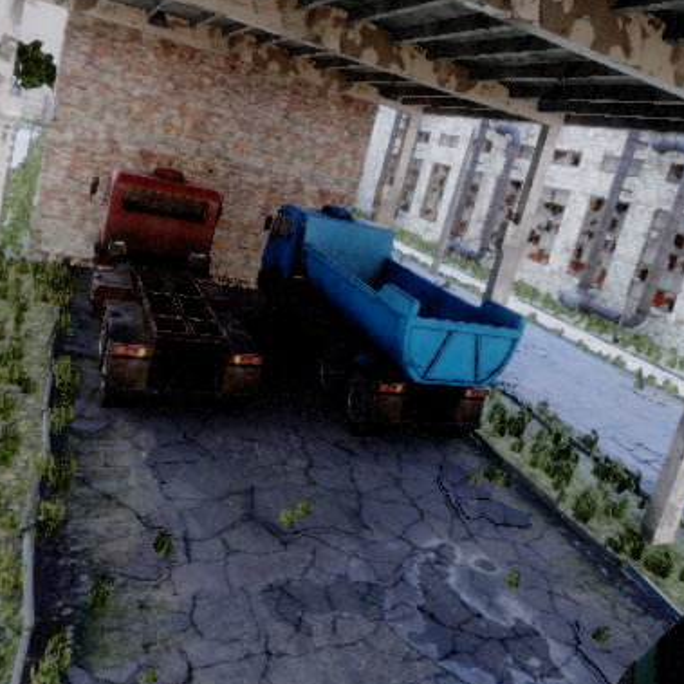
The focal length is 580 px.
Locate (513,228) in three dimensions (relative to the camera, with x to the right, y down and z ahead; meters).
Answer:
(4.55, -3.11, 15.14)

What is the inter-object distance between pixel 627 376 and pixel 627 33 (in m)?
18.5

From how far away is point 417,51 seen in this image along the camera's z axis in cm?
1212

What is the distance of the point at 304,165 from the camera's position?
65.7 ft

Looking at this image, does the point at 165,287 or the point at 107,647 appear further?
the point at 165,287

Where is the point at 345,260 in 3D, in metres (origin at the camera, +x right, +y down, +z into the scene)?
(0.09, -2.40, 16.18)

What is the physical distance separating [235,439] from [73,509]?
10.6ft

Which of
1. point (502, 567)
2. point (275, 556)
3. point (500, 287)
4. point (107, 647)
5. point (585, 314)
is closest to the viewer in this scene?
point (107, 647)

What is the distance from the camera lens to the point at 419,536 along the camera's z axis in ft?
32.5

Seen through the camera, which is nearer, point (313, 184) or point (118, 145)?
point (118, 145)

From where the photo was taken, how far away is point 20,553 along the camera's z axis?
292 inches

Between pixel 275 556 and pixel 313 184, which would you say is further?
pixel 313 184

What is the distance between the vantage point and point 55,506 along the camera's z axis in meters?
7.95

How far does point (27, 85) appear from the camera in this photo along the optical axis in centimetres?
6552

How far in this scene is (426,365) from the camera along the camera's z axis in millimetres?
11459

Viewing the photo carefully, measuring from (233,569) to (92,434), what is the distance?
12.1ft

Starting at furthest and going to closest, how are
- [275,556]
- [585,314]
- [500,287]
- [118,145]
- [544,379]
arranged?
[585,314], [544,379], [118,145], [500,287], [275,556]

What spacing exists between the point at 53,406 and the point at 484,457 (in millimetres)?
8739

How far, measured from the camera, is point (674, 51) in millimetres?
7463

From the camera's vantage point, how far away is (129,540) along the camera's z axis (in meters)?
8.09

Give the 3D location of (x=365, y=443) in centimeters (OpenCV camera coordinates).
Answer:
(46, 194, 1230)

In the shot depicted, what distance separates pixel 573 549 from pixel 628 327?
24.1 meters

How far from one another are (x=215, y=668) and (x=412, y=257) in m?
32.8
